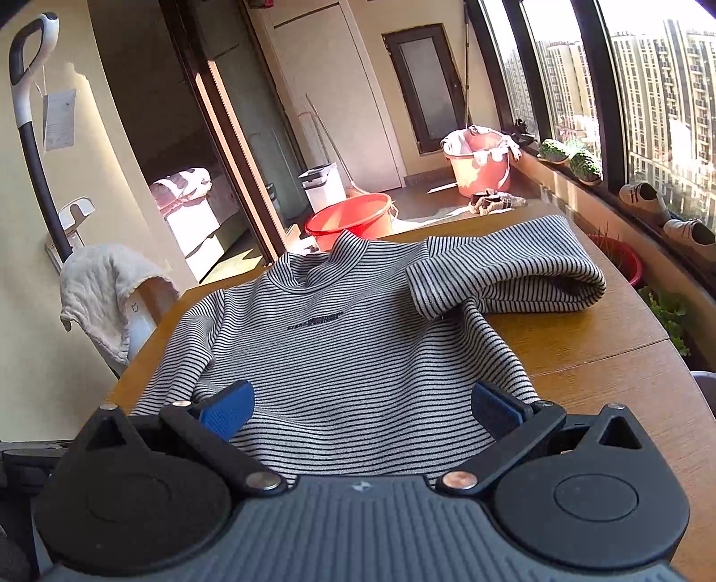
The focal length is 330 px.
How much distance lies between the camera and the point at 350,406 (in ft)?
0.738

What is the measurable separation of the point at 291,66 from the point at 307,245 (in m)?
1.368

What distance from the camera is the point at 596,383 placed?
6.73 inches

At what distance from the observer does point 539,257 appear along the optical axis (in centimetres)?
22.2

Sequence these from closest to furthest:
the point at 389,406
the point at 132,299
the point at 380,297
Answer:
the point at 389,406 < the point at 380,297 < the point at 132,299

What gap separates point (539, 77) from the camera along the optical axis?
1.237 meters

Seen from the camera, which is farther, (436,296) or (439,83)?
(439,83)

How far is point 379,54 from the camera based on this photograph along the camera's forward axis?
1.848m

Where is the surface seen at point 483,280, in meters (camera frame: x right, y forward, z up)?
(0.090, 0.234, 0.017)

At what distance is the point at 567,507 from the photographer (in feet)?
0.141

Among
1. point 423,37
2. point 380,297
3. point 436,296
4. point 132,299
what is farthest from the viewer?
point 423,37

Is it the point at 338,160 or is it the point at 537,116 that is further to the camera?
the point at 338,160

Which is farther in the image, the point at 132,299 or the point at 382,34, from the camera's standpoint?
the point at 382,34

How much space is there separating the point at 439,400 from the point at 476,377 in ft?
0.097

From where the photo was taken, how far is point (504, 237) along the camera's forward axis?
0.911ft

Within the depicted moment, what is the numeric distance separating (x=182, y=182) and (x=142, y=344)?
163.2 cm

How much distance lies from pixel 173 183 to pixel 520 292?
196.4 centimetres

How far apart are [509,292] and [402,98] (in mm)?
2316

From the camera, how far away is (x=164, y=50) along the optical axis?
117.8 cm

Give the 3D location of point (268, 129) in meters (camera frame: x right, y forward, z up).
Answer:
(-0.656, 2.079, 1.235)

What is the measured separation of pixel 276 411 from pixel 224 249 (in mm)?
2272

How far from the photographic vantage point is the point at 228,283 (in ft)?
1.596

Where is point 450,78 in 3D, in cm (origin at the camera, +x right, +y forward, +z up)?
(62.9, 190.3, 158.8)
